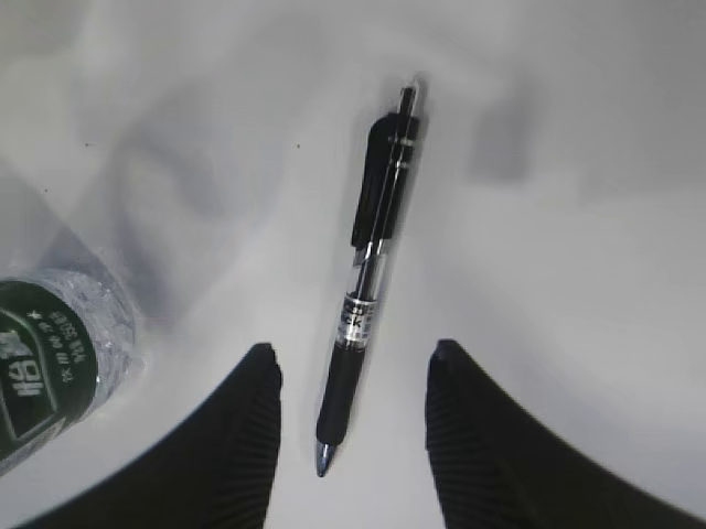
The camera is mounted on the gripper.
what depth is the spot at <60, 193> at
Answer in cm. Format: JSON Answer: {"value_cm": 21.9}
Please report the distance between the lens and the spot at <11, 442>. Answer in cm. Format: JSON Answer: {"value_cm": 15.6}
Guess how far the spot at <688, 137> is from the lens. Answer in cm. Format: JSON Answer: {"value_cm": 17.0}
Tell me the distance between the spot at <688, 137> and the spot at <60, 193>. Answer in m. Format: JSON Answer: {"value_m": 0.227}
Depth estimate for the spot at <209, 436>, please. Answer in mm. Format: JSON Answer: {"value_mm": 80}
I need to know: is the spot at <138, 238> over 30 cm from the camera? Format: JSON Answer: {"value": false}
